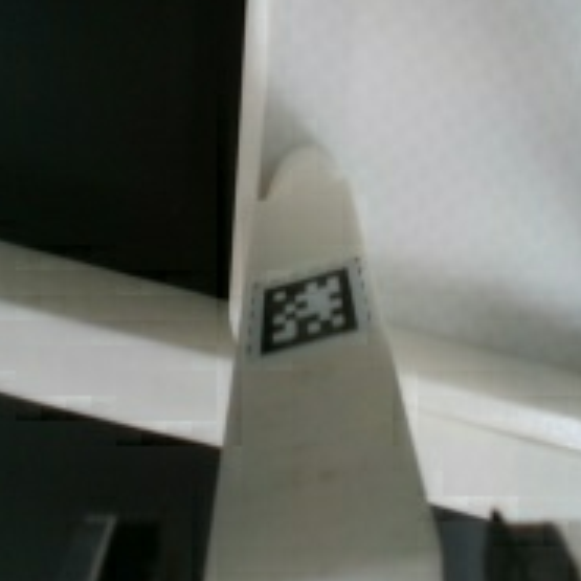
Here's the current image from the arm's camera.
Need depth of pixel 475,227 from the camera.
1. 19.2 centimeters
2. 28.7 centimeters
1. 19.2 centimeters
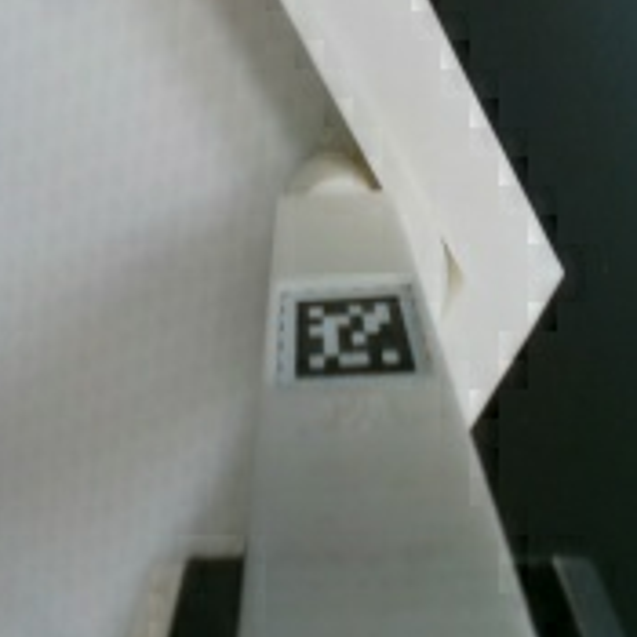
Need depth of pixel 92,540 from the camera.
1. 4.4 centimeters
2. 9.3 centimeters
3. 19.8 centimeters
3. 19.8 centimeters
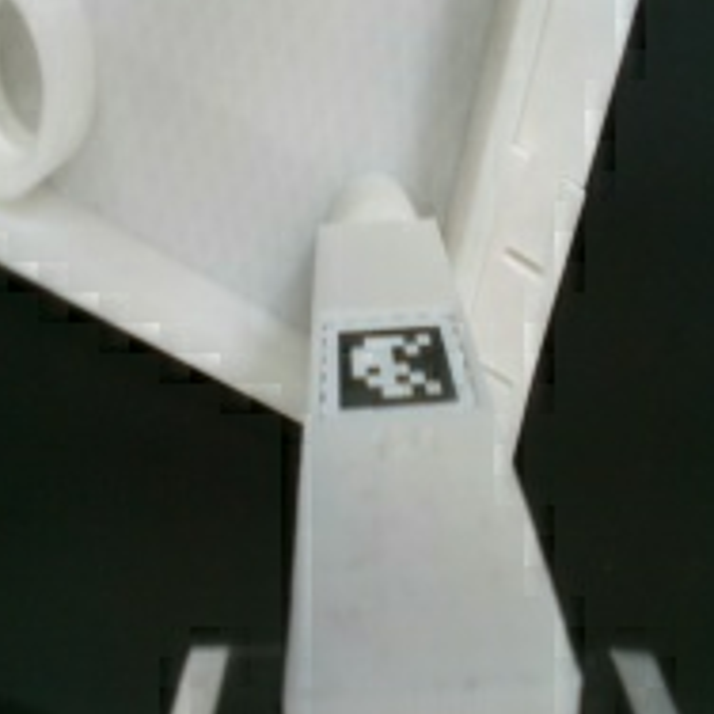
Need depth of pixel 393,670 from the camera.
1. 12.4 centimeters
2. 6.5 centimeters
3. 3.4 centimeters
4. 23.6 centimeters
2. 6.5 centimeters
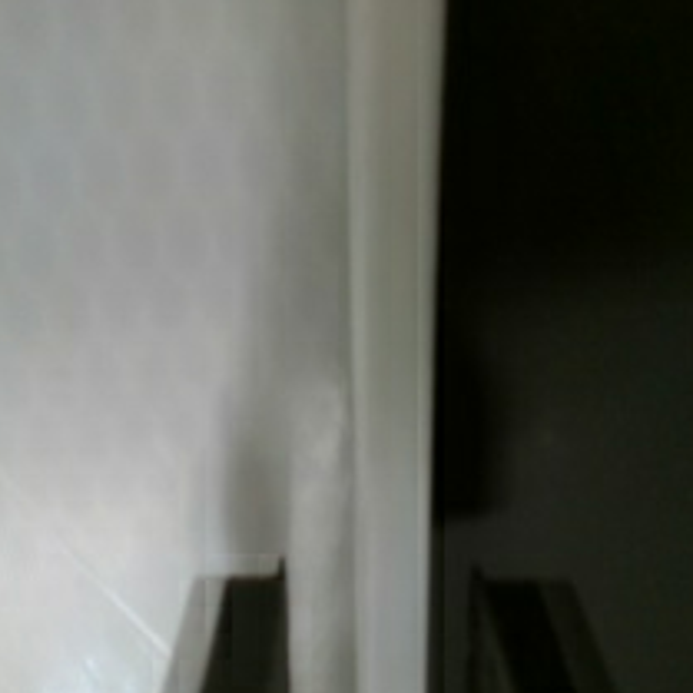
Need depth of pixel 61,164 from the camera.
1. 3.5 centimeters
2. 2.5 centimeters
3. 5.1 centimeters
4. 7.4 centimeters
4. 7.4 centimeters
